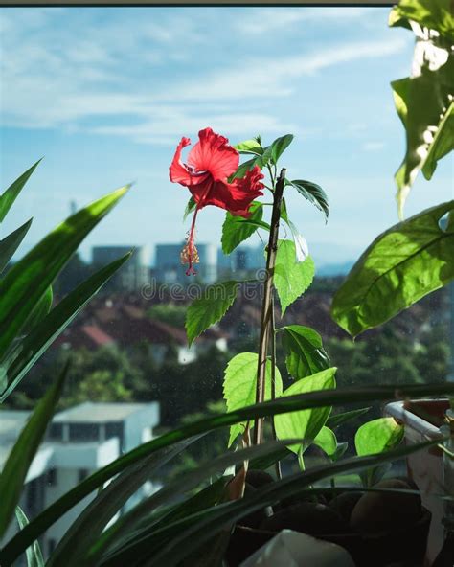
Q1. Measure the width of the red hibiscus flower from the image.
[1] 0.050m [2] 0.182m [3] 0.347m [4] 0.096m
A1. 4

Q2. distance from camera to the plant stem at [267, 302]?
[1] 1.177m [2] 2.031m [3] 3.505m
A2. 1

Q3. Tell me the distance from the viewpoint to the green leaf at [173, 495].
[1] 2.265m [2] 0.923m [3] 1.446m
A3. 2

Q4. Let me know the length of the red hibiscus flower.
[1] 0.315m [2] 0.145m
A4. 2

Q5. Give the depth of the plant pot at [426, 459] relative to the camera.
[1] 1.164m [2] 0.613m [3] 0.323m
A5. 1

